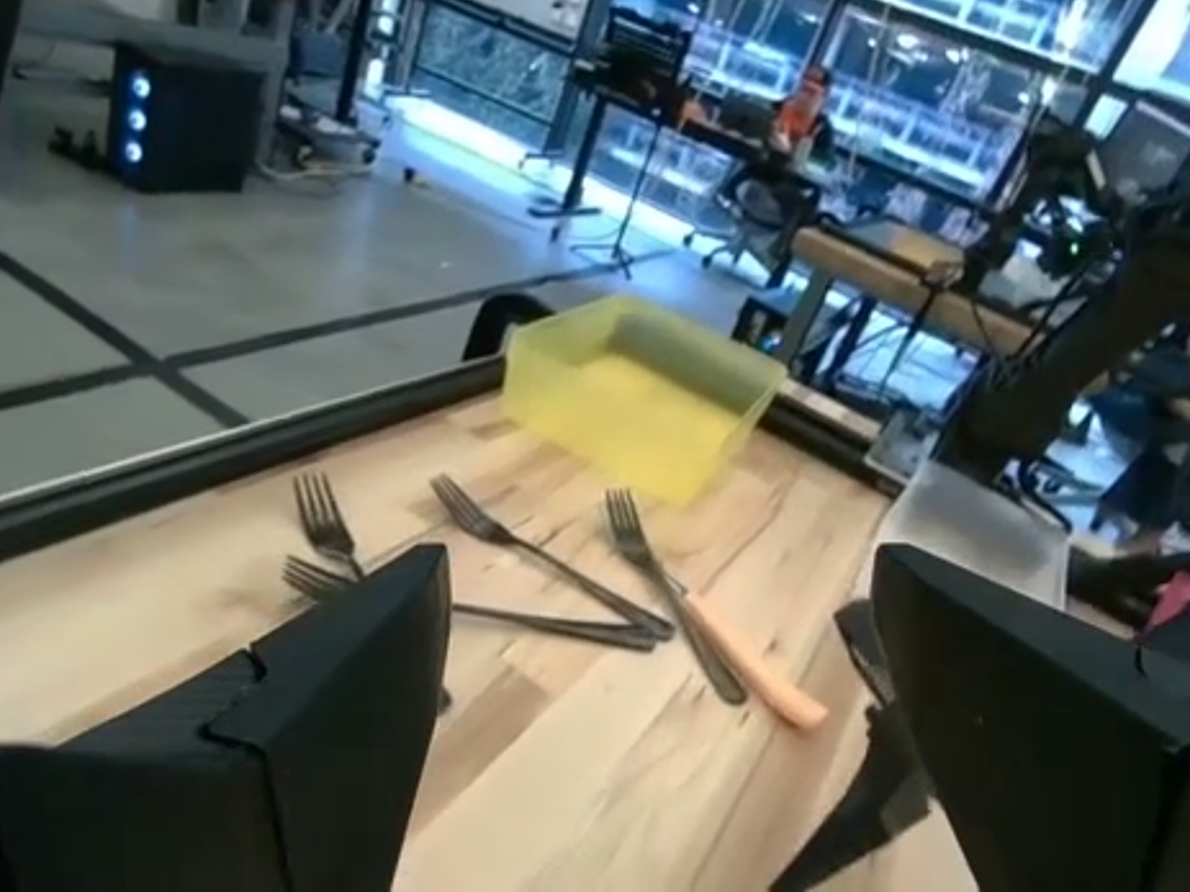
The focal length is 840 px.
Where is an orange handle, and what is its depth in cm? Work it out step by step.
Location: (769, 685)
Endpoints: (689, 612), (817, 724)
Apparent span = √((817 − 689)² + (724 − 612)²) = 170 px
Actual span ≈ 9.7 cm
Depth = focal length × actual span ÷ apparent span = 840 × 9.7 ÷ 170 = 47.9 cm
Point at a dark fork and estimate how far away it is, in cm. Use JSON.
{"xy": [479, 523], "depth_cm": 52.3}
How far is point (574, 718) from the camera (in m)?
0.41
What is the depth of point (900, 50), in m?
4.18
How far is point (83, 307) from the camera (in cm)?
220.3
